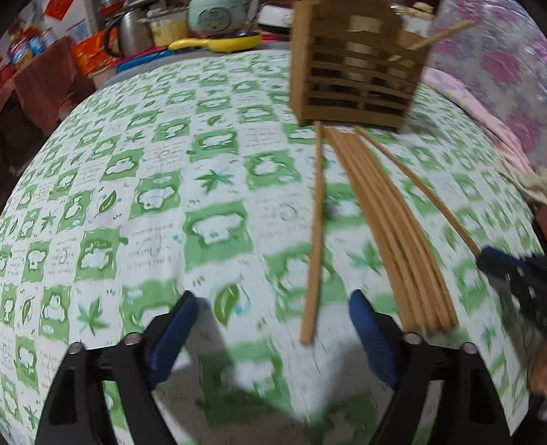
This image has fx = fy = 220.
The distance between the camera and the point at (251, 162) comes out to 18 centimetres.
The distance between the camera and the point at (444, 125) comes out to 28 centimetres.
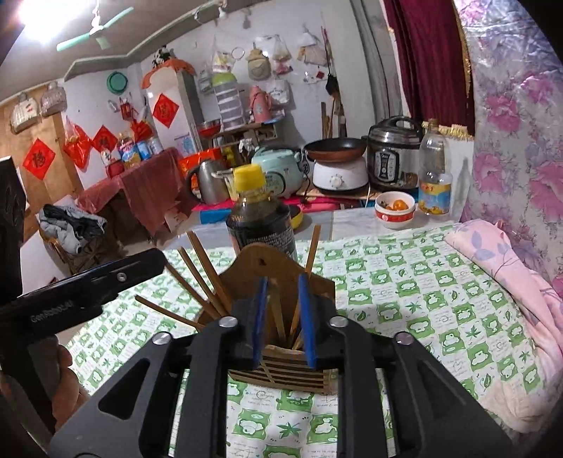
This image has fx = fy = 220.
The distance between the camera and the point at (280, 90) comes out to 190 centimetres.
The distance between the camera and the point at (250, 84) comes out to 196 centimetres.
